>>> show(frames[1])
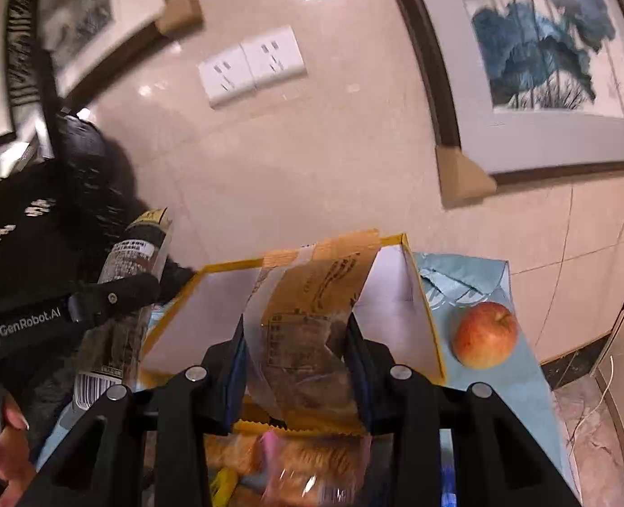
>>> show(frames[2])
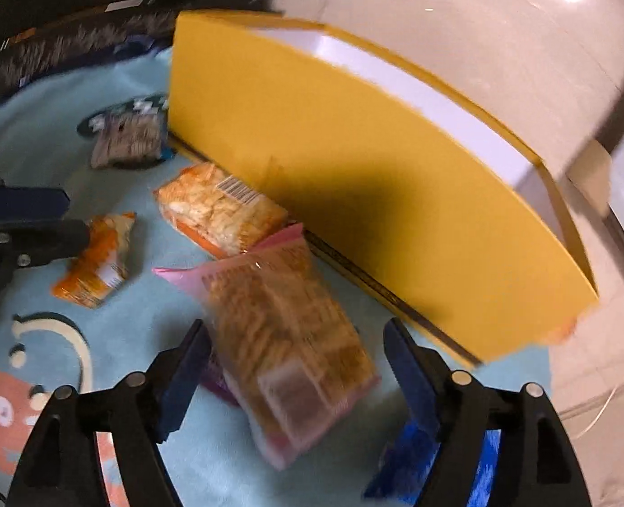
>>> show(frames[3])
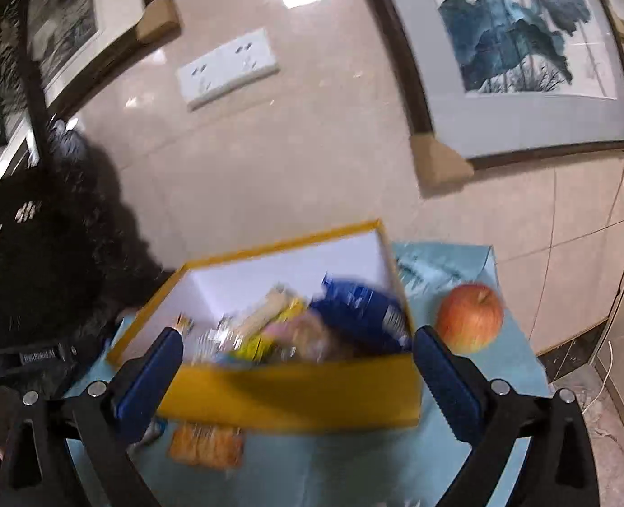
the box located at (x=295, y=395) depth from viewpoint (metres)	0.190
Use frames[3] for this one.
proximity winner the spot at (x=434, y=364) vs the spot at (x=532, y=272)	spot at (x=434, y=364)
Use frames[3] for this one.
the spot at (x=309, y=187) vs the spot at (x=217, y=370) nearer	spot at (x=217, y=370)
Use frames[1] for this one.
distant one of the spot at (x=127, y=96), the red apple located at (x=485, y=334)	spot at (x=127, y=96)
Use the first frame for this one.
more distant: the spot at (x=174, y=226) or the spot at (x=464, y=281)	spot at (x=174, y=226)
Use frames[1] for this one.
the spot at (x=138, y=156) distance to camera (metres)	0.452
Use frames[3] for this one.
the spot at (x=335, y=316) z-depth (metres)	0.227
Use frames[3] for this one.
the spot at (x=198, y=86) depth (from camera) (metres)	0.375
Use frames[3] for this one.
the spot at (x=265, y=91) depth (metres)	0.382
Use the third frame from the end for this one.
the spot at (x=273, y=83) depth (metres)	0.369
